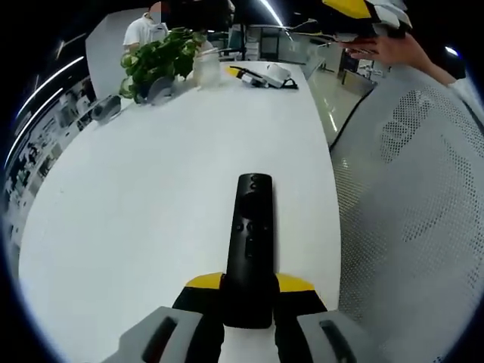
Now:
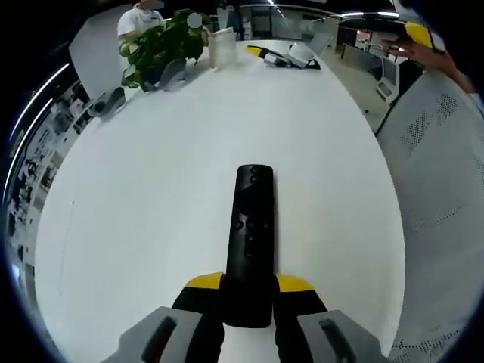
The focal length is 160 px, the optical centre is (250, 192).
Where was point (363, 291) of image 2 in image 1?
hidden
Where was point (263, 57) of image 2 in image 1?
[240, 78]
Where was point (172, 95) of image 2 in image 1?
[154, 110]
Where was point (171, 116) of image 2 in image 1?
[145, 129]
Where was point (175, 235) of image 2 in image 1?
[116, 223]
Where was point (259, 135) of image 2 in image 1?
[201, 149]
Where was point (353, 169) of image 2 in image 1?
[285, 182]
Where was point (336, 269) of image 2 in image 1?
hidden
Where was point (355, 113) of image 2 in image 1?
[315, 129]
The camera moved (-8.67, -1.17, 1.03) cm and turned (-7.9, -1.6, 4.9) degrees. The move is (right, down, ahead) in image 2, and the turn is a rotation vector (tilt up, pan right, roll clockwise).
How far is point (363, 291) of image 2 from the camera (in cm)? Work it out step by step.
Match in image 1: hidden, so can't triangulate
Depth ≈ 10.5 cm
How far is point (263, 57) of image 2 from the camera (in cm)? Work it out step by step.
Match in image 1: (240, 78)
Lens distortion: too large to triangulate
Depth ≈ 33.6 cm
